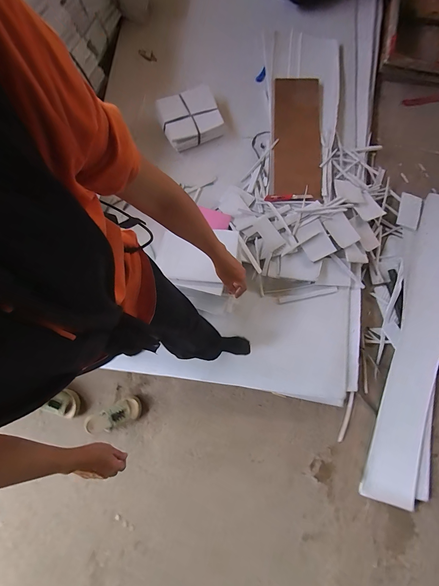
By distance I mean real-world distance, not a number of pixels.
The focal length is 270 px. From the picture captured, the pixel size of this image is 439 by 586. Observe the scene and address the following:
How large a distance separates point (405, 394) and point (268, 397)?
57.9 cm

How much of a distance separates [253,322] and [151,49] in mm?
1565

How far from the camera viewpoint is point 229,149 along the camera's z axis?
1385 millimetres

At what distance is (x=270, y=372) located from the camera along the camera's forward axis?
3.851ft

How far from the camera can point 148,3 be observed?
1.42 meters

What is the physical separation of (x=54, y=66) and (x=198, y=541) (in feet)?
4.76

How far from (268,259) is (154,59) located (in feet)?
4.19

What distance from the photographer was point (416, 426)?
1123 mm

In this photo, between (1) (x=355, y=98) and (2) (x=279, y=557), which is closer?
(2) (x=279, y=557)

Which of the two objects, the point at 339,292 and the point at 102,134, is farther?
the point at 339,292

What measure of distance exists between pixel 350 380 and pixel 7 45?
1.33 metres

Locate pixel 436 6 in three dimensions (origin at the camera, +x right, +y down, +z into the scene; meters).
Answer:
(1.190, -1.568, 1.491)

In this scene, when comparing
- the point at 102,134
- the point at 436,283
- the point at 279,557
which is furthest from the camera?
the point at 436,283

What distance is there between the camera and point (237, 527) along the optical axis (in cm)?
110.1

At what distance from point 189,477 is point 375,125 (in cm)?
207.7

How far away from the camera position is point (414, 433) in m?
1.12

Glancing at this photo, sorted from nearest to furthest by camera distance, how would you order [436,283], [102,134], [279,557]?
[102,134], [279,557], [436,283]

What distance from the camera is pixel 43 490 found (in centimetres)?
116.6

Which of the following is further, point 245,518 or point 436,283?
point 436,283

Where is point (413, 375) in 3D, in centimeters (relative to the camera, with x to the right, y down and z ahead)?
(83.8, 35.8, 117.7)

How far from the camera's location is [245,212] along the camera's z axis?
1.26 metres

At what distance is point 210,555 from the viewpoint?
1.09 m

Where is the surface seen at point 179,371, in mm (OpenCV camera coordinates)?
(-174, 337, 1173)
